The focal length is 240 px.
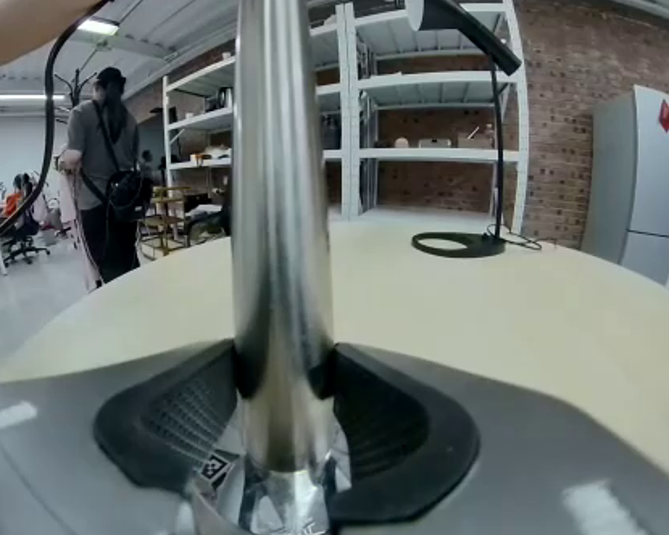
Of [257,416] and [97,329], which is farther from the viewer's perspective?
[97,329]

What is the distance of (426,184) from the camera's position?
182.8cm

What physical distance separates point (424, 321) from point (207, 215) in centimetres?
139.0

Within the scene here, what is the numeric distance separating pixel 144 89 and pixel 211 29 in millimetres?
1633

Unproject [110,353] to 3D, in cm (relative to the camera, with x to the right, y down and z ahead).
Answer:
(-19.0, 8.6, 15.7)

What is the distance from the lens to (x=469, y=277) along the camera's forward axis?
0.368 metres

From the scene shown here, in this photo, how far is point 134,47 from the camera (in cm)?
159.9

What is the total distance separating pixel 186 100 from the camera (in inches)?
83.88

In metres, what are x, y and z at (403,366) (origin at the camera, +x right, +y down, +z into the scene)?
(0.026, 0.036, 0.088)

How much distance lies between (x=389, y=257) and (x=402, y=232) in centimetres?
19.5

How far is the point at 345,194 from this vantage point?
1423 mm

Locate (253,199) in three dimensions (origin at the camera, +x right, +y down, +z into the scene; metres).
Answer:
(-0.025, -0.021, 0.070)

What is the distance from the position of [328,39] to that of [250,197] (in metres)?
1.797

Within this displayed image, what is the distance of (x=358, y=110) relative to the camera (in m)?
1.222

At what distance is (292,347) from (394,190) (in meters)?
2.013

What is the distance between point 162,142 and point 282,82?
3.035m

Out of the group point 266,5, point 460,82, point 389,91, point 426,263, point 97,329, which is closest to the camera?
point 266,5

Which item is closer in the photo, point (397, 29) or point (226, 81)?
point (397, 29)

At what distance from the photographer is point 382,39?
1199 mm

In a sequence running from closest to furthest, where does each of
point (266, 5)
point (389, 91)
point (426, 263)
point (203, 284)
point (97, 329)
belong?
point (266, 5), point (97, 329), point (203, 284), point (426, 263), point (389, 91)

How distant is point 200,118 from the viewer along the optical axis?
1.582 meters

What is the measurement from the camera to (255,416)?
0.100 m

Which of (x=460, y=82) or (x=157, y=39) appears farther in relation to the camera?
(x=157, y=39)
